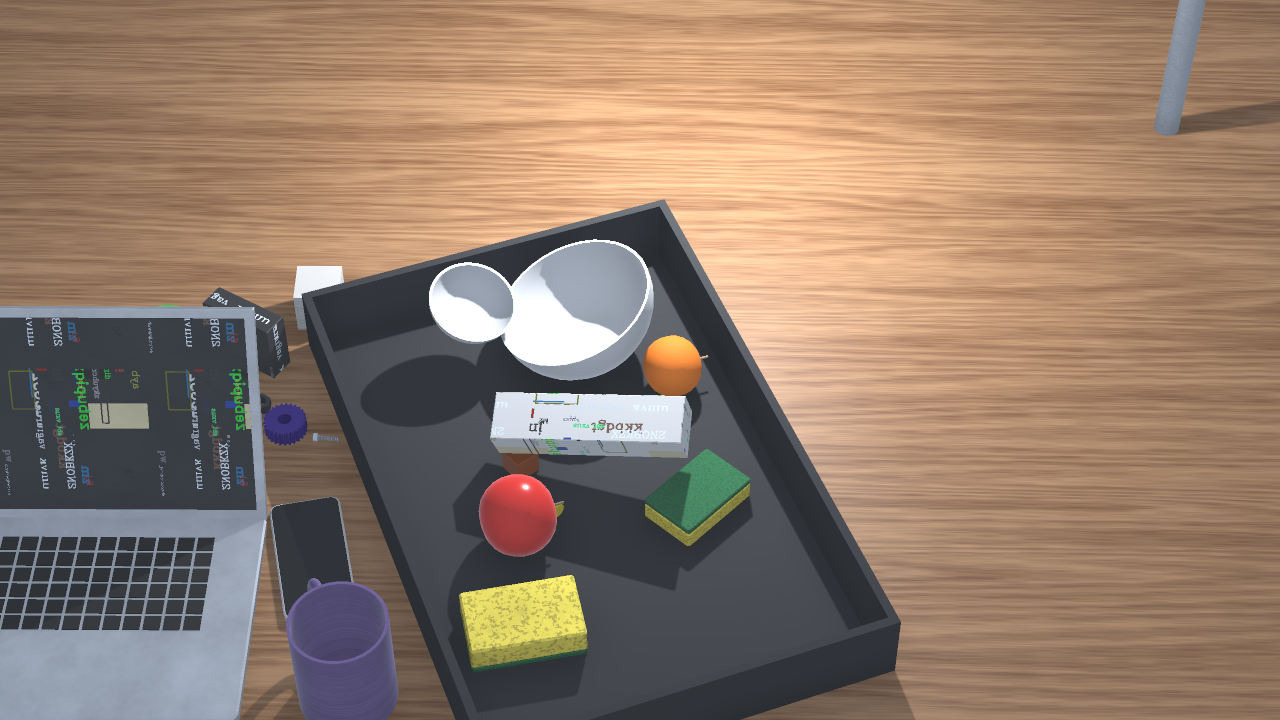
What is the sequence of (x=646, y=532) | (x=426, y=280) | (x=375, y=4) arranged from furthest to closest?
(x=375, y=4) > (x=426, y=280) > (x=646, y=532)

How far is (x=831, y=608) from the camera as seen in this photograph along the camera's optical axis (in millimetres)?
2300

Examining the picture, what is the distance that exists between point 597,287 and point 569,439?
0.817ft

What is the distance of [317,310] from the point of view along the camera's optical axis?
2500 mm

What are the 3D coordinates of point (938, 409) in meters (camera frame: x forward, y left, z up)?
(2.477, -0.306, -0.051)

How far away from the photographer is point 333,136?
2.77m

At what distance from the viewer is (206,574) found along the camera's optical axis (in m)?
2.32

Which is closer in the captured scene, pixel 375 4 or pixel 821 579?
pixel 821 579

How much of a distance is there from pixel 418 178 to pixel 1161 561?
93.2cm

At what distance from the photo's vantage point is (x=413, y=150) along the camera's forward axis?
2.75 m

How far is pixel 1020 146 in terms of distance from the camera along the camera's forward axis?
2.75 meters

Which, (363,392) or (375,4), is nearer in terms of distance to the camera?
(363,392)

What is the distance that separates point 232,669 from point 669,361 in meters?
0.54

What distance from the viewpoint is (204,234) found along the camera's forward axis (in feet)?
8.71

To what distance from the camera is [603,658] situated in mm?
2261

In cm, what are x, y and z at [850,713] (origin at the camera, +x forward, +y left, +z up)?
(222.2, -19.3, -32.5)

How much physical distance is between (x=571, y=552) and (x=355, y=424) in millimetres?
246
